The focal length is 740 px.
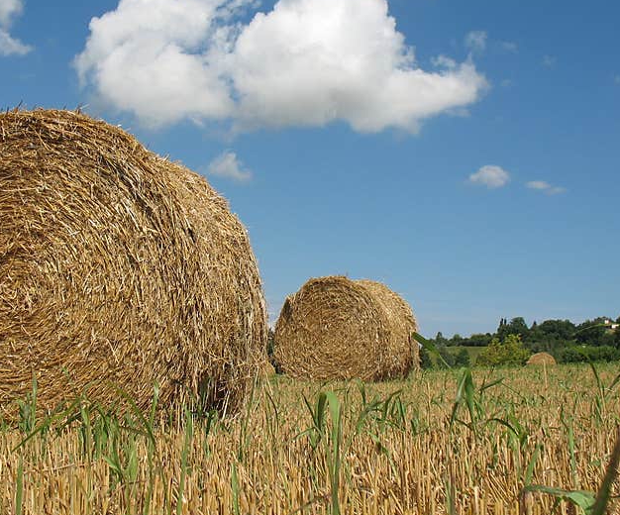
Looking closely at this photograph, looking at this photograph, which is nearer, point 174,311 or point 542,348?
point 174,311

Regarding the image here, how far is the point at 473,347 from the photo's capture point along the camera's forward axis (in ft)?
121

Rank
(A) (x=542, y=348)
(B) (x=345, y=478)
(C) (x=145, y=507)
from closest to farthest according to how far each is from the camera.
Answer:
1. (C) (x=145, y=507)
2. (B) (x=345, y=478)
3. (A) (x=542, y=348)

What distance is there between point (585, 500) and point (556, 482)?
2.81 ft

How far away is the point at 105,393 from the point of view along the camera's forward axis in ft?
16.2

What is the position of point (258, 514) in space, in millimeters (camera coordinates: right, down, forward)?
(-155, 782, 2231)

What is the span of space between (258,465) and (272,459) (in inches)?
2.5

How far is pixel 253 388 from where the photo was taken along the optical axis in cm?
530

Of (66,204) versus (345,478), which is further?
(66,204)

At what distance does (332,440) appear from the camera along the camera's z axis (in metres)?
3.02

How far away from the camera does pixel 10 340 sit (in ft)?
16.6

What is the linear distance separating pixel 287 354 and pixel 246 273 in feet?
23.9

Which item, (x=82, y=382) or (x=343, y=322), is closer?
(x=82, y=382)

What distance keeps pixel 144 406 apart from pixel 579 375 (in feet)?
27.9

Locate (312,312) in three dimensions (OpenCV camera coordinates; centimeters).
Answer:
(4, 93, 1247)

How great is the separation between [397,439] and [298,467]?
2.56 feet

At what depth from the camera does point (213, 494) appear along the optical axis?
250 centimetres

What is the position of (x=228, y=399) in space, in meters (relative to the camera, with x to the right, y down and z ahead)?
(-0.58, 1.01, 5.19)

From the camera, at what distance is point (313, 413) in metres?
3.30

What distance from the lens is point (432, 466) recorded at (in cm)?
288

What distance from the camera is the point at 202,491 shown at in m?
2.65

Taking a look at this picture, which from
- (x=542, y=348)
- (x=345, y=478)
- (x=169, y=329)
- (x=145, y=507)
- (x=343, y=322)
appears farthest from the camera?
(x=542, y=348)

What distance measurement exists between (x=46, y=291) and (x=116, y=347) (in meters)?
0.68
